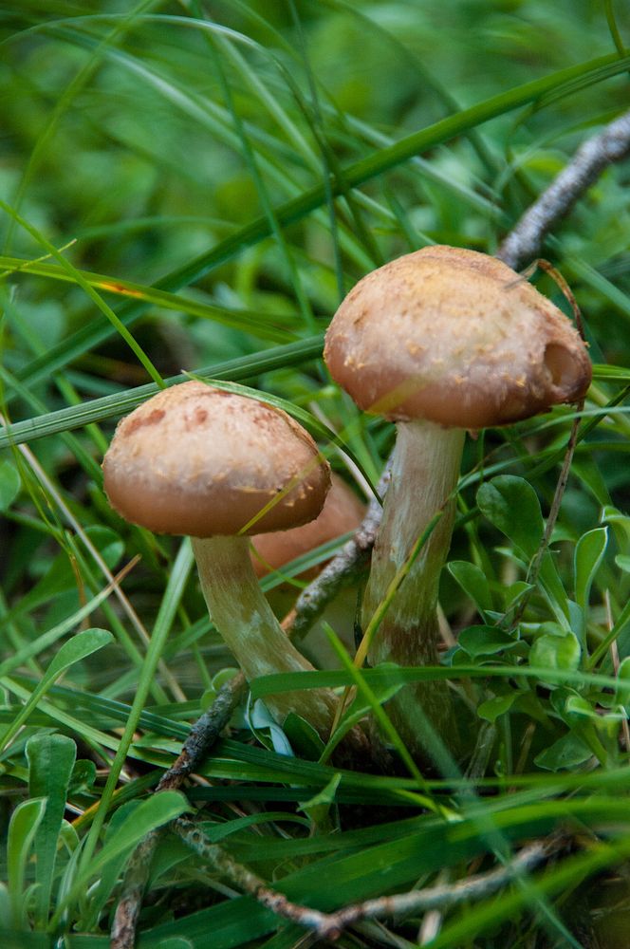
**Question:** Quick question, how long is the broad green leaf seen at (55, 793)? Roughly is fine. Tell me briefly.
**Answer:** Somewhere around 3 centimetres.

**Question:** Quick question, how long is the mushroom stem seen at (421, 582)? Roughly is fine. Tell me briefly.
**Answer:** Somewhere around 6 centimetres.

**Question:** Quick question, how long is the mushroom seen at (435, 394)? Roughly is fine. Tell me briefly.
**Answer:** Somewhere around 8 centimetres.

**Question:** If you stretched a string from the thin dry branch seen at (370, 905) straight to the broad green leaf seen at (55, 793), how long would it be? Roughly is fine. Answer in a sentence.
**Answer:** My estimate is 6 centimetres.

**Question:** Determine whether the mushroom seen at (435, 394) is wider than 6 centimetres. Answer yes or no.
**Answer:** no

